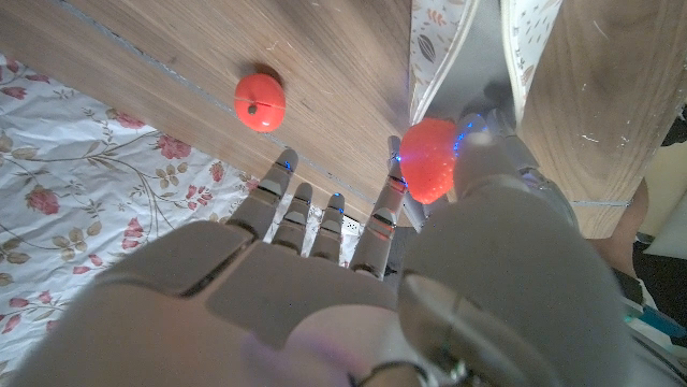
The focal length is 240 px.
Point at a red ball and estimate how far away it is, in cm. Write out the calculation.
Position in the image: (261, 101)
Edges: (234, 103), (284, 103)
Apparent size = 284 − 234 = 50 px
True size ≈ 5.4 cm
Distance = focal length × true size ÷ apparent size = 240 × 5.4 ÷ 50 = 25.9 cm
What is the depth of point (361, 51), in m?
0.220
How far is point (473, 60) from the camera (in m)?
0.190
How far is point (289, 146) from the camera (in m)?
0.441
